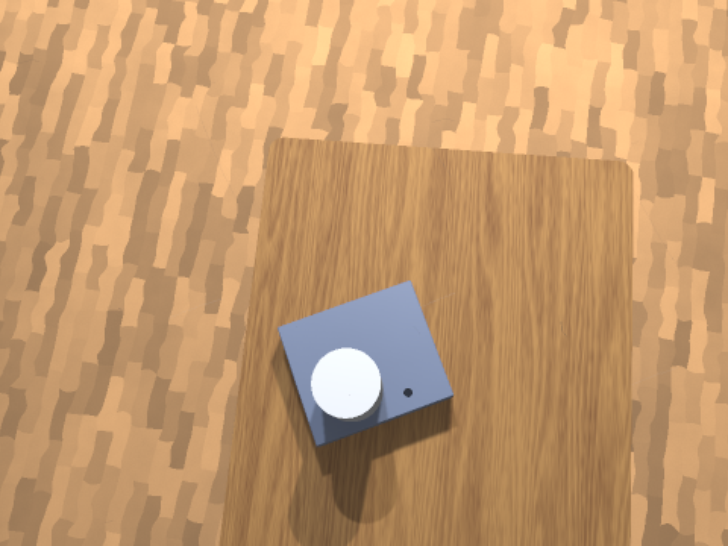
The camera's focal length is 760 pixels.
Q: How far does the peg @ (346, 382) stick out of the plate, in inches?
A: 1.9 inches.
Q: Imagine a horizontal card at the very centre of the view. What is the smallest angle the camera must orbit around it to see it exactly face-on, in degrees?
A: 14°.
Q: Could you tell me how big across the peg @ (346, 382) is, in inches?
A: 1.5 inches.
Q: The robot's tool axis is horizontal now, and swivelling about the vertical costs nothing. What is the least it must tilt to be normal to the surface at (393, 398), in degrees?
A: 90°.
